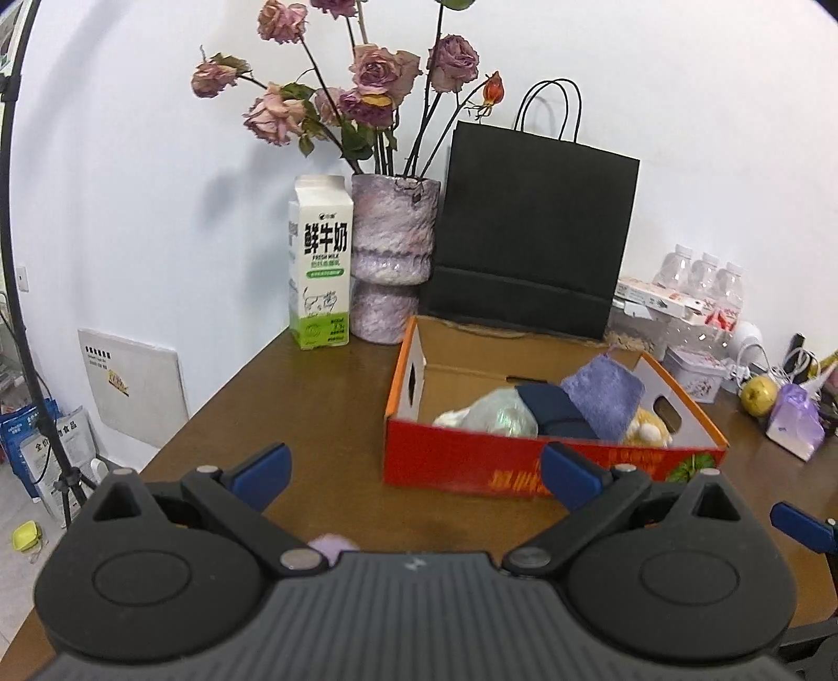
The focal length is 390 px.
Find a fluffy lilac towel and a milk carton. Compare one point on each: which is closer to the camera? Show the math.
Fluffy lilac towel: pixel (603, 388), depth ≈ 38.8 cm
Milk carton: pixel (321, 211), depth ≈ 46.7 cm
Compare the depths: 38.8 < 46.7
Closer to the camera: fluffy lilac towel
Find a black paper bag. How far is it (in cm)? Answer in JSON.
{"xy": [537, 213], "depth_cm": 48.0}
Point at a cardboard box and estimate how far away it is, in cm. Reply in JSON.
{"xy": [449, 365], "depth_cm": 51.9}
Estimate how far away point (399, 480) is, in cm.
31.5
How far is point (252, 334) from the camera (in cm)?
74.5
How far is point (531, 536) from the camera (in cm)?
28.1
